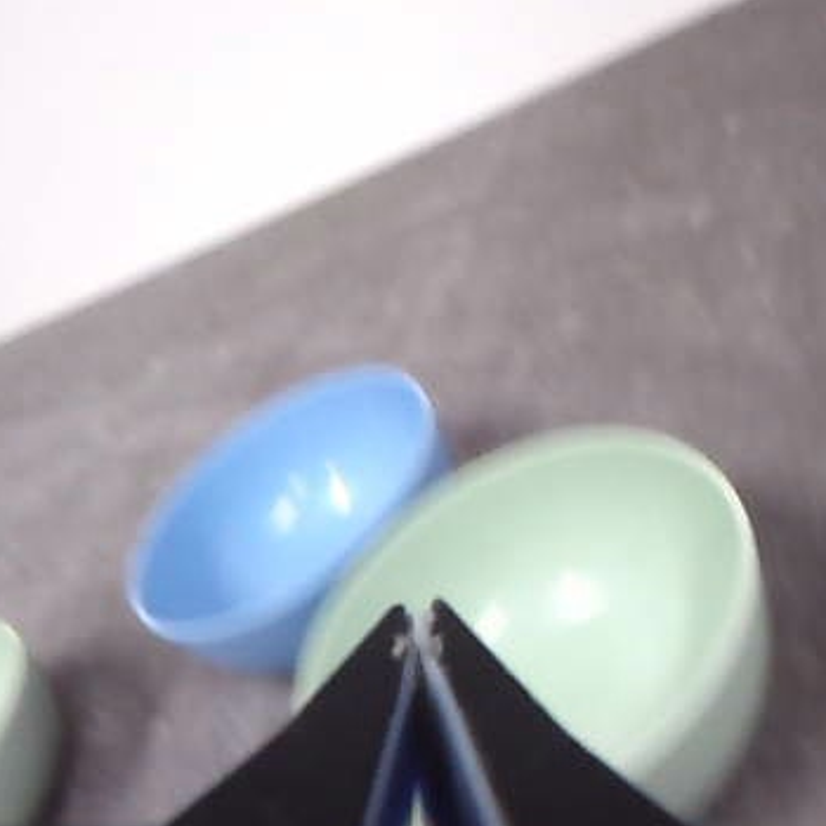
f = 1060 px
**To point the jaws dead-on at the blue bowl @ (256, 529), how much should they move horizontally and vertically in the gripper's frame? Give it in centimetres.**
7.0cm to the left; 13.7cm down.

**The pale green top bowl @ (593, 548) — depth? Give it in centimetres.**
Approximately 34.3cm.

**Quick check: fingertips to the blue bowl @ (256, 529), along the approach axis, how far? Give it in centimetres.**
Approximately 29.9cm.

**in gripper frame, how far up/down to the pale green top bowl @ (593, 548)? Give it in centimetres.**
8.9cm down.

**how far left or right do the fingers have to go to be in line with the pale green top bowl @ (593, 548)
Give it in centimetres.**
5.7cm to the right.

